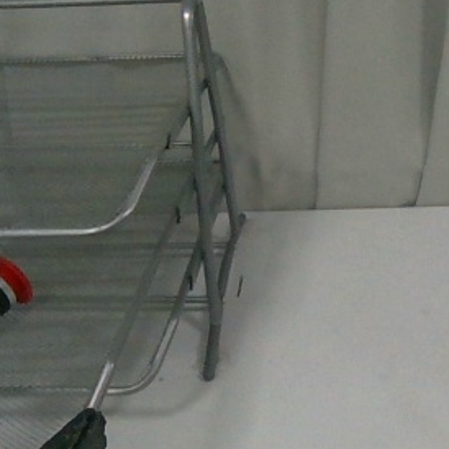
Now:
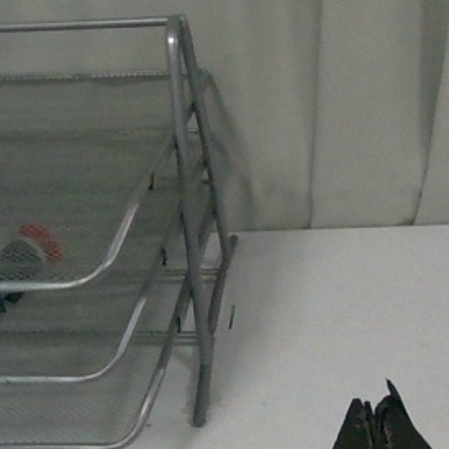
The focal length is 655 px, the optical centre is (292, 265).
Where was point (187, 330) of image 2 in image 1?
[198, 294]
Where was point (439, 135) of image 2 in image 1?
[440, 116]
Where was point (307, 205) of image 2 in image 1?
[312, 185]
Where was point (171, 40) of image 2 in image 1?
[186, 15]
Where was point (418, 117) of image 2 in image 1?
[419, 99]
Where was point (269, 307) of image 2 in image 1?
[275, 277]
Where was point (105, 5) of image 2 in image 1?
out of view
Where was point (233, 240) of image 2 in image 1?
[242, 218]
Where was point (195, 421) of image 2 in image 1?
[205, 376]
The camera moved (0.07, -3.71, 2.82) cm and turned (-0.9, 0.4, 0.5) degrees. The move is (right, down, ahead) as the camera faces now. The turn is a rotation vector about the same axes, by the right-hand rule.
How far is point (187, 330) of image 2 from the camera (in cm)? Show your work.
Match in image 1: (198, 294)
Lens distortion: small
Corrected for the turn = (198, 294) rotated by (0.9, -0.4, -0.5) degrees = (194, 285)
Disparity in y = 285 − 330 = -45 px
Pixels from centre = 285 − 265 = 20 px
Depth = (focal length × move down − pixels from centre × move ahead) ÷ disparity = (655 × (-3.71) − 20 × 2.82) ÷ (-45) = (-2430.05 − 56.4) ÷ (-45) = -2486.45 ÷ (-45) = 55.3 cm
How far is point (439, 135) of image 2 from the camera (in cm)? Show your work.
Match in image 1: (440, 116)
Lens distortion: small
Corrected for the turn = (440, 116) rotated by (0.9, -0.4, -0.5) degrees = (434, 104)
Disparity in y = 104 − 135 = -31 px
Pixels from centre = 104 − 265 = -161 px
Depth = (focal length × move down − pixels from centre × move ahead) ÷ disparity = (655 × (-3.71) − (-161) × 2.82) ÷ (-31) = (-2430.05 − (-454.02)) ÷ (-31) = -1976.03 ÷ (-31) = 63.7 cm
